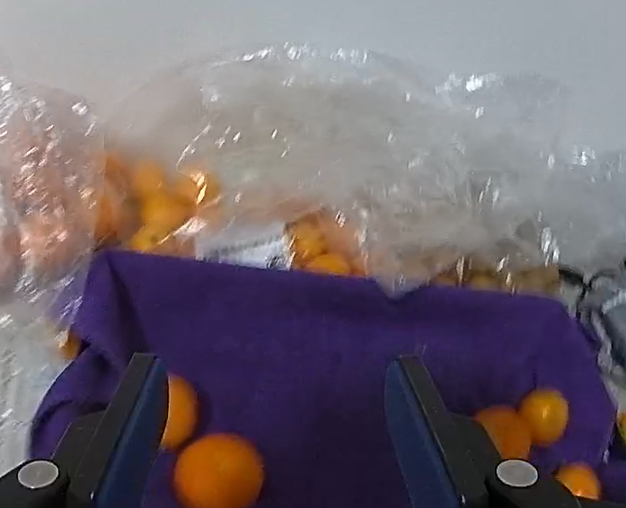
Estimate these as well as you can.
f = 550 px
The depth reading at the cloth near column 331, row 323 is 13.4 inches.
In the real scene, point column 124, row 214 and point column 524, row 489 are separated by 10.9 inches, point to point.
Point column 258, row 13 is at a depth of 13.3 inches.
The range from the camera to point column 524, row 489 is 2.9 inches.
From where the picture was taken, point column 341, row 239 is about 13.9 inches away.
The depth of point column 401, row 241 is 14.3 inches.
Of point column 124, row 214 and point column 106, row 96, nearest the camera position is point column 124, row 214.
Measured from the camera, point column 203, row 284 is 12.2 inches away.
